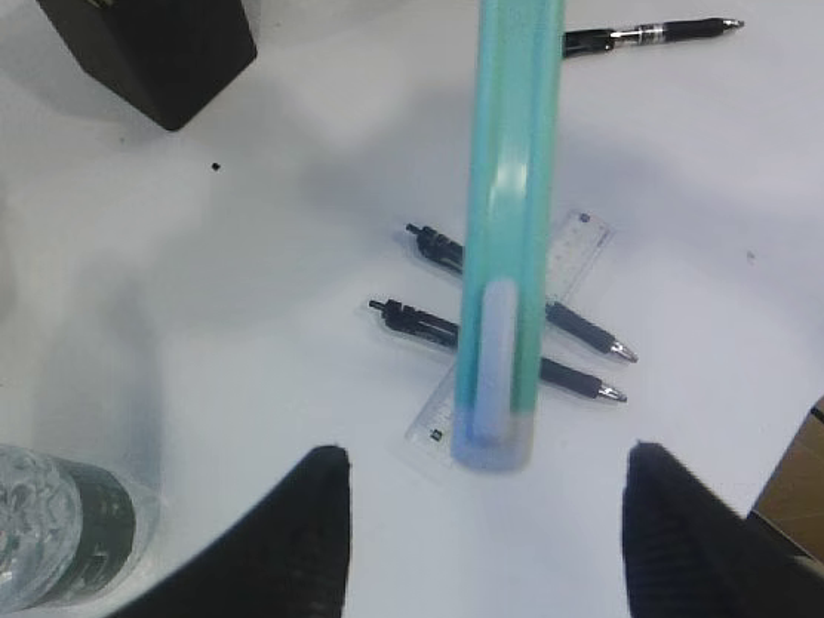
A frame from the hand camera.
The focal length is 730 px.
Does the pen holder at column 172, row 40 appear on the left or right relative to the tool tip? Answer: Left.
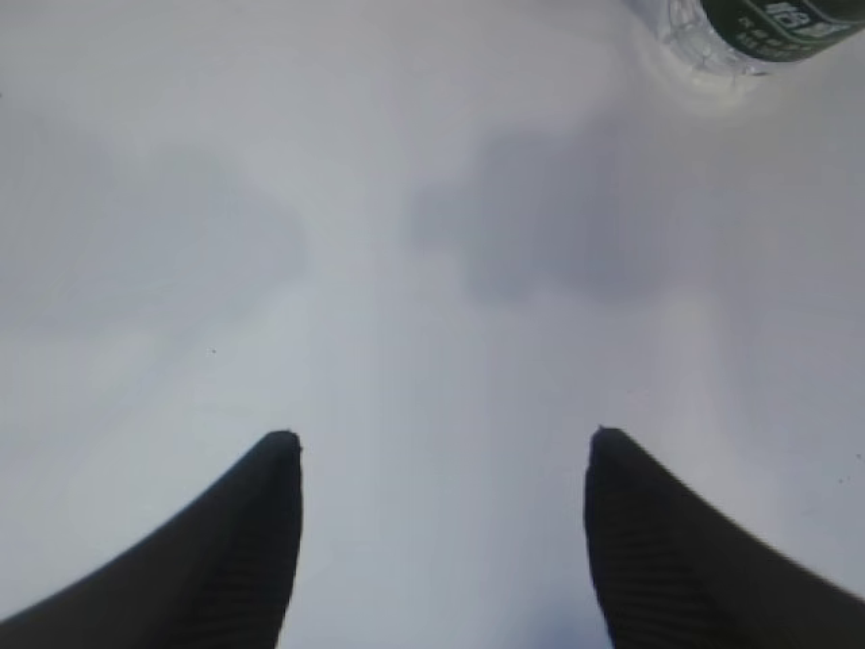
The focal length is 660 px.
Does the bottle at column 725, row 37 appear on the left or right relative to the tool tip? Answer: Right.
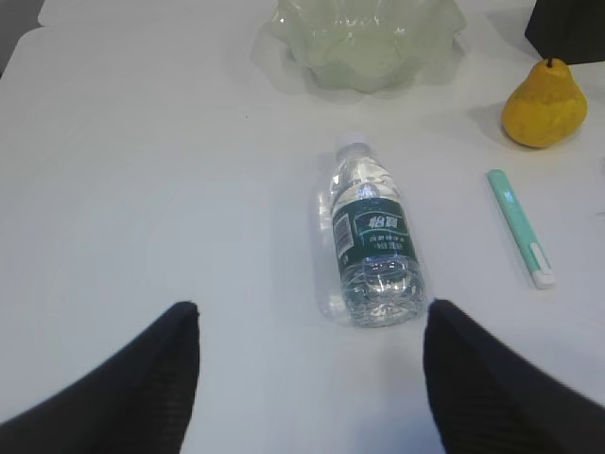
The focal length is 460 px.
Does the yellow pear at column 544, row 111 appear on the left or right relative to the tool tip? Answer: Right.
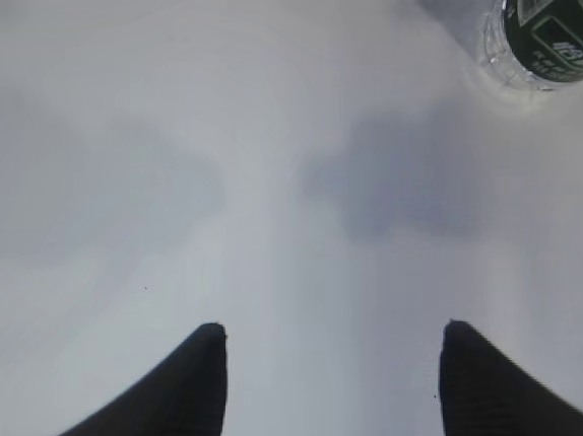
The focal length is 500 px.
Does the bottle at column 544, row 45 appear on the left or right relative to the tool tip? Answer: Right.
